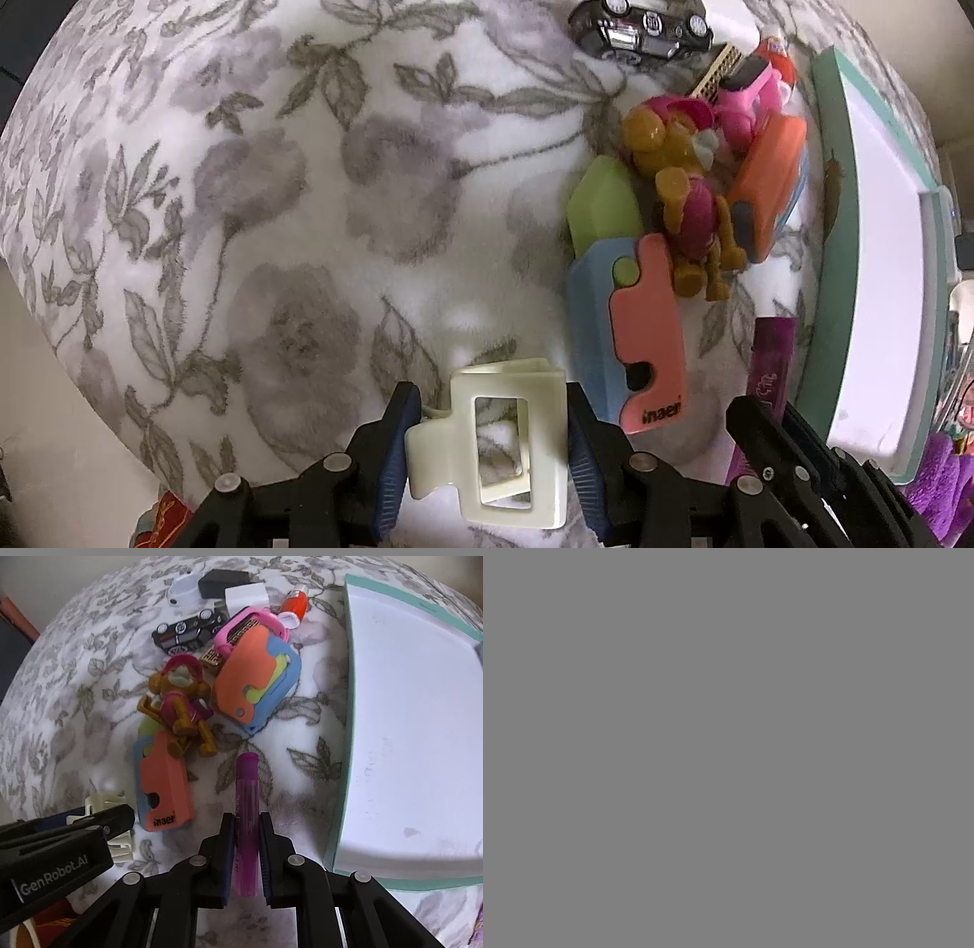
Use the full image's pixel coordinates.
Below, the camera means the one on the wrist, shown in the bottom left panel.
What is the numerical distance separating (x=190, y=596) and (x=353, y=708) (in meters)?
0.241

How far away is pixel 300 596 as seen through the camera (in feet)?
0.566

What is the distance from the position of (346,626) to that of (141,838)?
0.262 metres

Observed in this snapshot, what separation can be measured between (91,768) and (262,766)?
0.164 meters

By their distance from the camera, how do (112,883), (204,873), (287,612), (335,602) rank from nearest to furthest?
(204,873) < (112,883) < (287,612) < (335,602)

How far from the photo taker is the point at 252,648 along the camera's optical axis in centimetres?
13.4

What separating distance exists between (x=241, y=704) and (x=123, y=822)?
11.2 cm

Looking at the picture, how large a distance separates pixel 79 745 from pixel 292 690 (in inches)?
8.67

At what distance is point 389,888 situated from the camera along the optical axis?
80 millimetres

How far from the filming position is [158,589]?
0.879 feet

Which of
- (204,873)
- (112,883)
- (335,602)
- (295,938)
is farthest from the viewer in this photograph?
(335,602)

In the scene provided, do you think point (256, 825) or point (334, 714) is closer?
point (256, 825)

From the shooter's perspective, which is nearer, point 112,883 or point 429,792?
point 429,792

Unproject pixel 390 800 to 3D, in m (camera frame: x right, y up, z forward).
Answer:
(0.101, -0.032, 0.119)

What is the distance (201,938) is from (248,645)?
0.208 meters

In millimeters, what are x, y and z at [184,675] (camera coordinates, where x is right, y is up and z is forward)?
(-40, 54, 142)

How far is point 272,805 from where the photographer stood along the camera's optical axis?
0.137 meters

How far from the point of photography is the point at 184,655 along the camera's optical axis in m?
0.149

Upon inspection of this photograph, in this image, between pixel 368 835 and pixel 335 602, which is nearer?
pixel 368 835

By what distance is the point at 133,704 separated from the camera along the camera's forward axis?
0.615 feet

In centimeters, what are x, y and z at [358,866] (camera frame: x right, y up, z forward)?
(7.6, -7.3, 11.1)

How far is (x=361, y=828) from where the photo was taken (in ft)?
0.389

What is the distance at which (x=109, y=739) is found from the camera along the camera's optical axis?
0.592ft
